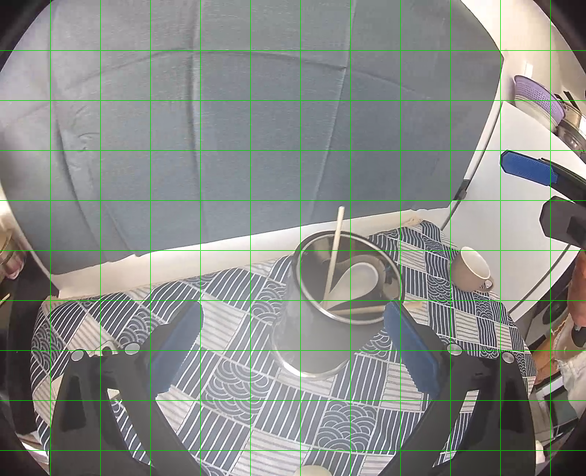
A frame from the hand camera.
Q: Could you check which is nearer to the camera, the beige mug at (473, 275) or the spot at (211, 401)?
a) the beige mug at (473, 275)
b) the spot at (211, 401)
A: b)
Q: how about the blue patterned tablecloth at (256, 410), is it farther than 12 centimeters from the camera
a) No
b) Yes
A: b)
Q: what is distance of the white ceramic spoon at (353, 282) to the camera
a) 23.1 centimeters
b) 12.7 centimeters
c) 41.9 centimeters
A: a)
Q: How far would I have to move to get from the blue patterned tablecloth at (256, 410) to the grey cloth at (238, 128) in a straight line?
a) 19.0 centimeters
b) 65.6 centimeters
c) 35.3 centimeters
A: c)
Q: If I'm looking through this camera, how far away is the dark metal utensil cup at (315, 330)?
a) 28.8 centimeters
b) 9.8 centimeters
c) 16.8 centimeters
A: c)
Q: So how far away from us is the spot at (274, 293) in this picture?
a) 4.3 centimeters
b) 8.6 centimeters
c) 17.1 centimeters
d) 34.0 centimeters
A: d)
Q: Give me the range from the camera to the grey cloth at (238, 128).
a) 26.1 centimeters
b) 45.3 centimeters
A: a)
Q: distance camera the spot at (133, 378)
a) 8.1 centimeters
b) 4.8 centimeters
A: b)
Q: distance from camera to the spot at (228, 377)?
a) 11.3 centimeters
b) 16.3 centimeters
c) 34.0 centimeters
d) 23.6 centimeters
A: d)
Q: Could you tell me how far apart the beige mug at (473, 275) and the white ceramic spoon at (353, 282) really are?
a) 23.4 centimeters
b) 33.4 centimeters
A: b)
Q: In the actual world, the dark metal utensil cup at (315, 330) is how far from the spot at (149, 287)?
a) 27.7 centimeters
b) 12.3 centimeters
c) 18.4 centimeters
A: a)
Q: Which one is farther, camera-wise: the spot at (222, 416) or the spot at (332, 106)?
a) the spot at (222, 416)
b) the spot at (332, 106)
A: b)
